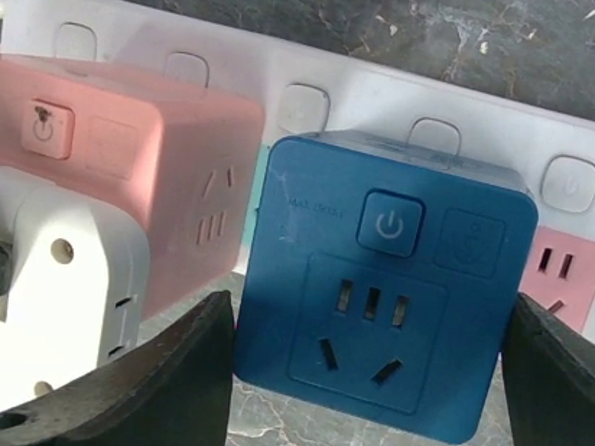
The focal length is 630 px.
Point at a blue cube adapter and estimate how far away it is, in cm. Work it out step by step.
Position in the image: (383, 283)
Edges: (253, 241), (507, 315)
Size in pixels = √((507 - 253)² + (315 - 241)²) = 265 px
Real size ≈ 5.7 cm
Distance from the camera = focal length × real size / size in pixels = 630 × 5.7 / 265 = 13.6 cm
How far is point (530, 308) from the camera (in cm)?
13.0
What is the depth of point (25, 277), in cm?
13.9
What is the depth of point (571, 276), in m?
0.186
